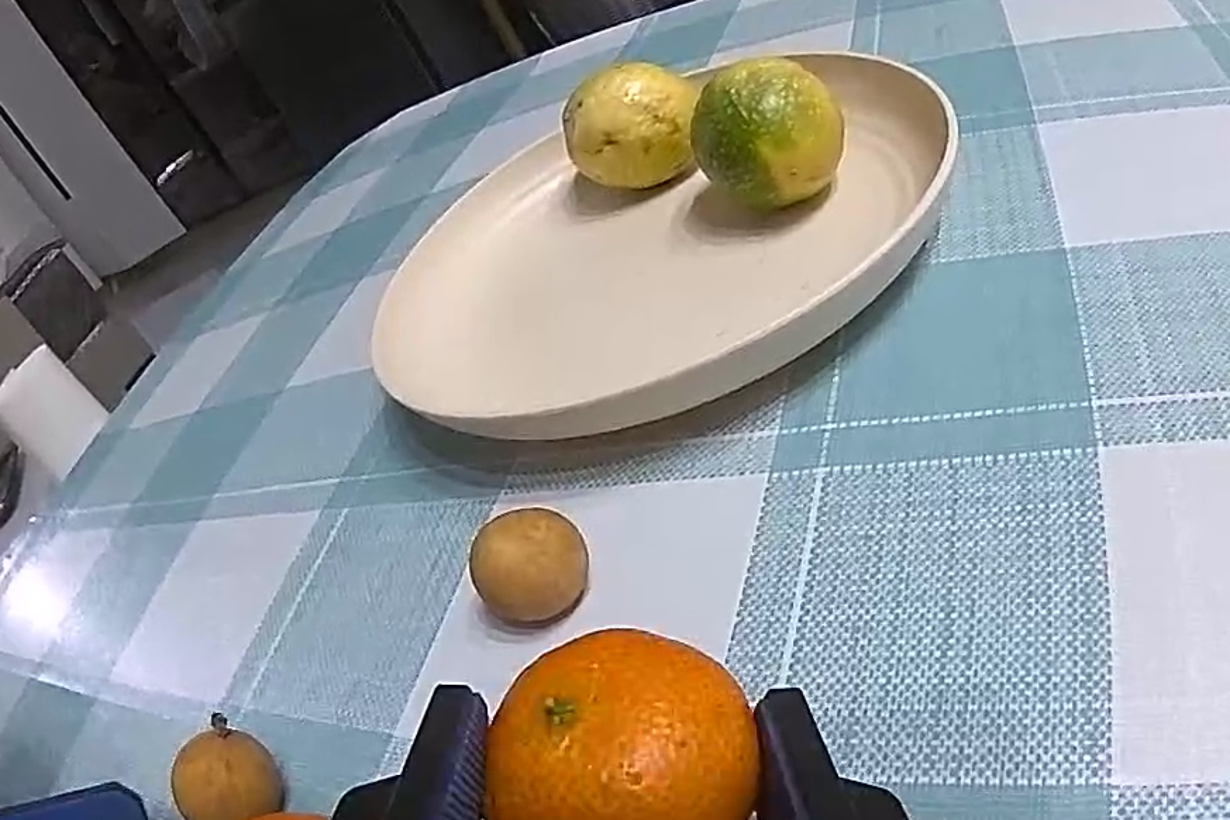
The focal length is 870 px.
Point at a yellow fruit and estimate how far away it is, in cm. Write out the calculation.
Location: (524, 564)
Edge pixels: (469, 566), (588, 566)
Size in pixels = 588 - 469 = 119 px
True size: about 2.6 cm
Depth = focal length * true size / size in pixels = 870 * 2.6 / 119 = 19.0 cm
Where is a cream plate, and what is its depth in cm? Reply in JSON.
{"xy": [557, 303], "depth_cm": 28.3}
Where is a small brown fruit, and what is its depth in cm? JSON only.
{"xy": [227, 779], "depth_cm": 17.5}
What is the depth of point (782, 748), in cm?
10.4
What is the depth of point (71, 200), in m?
2.643
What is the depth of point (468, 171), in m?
0.434
